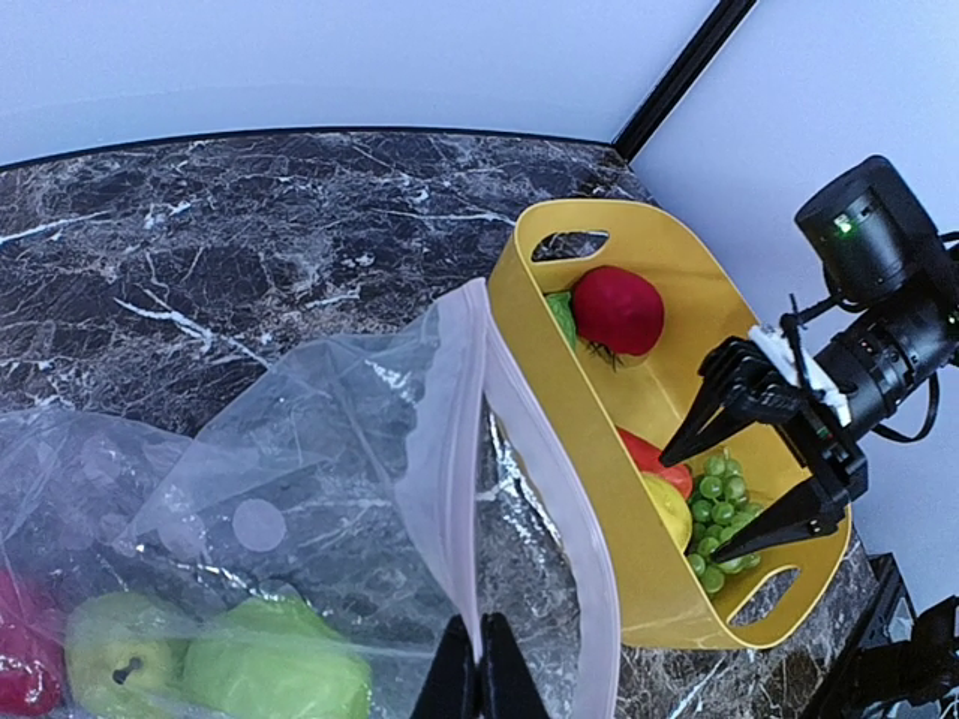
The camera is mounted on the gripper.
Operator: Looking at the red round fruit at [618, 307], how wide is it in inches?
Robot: 3.3
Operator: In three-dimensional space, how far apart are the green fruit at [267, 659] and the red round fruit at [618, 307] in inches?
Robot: 13.5
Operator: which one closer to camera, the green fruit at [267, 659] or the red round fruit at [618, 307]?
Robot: green fruit
